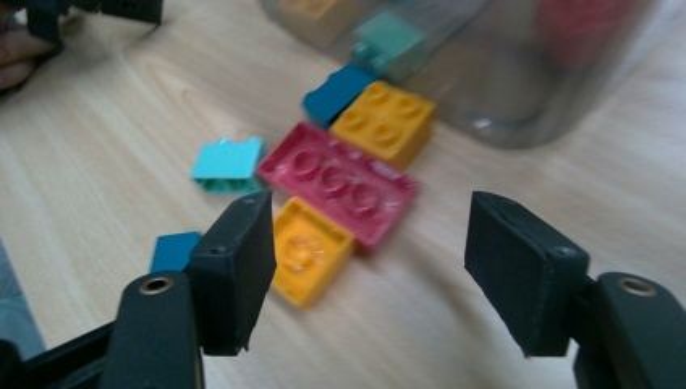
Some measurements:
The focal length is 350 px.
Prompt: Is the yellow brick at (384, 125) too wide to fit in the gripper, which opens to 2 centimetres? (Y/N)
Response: Y.

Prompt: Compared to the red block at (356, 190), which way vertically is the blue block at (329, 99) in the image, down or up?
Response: Up.

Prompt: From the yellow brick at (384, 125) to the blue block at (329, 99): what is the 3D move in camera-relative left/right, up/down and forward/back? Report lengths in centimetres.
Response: 2.3 centimetres to the left, 1.6 centimetres up, 2.3 centimetres forward.

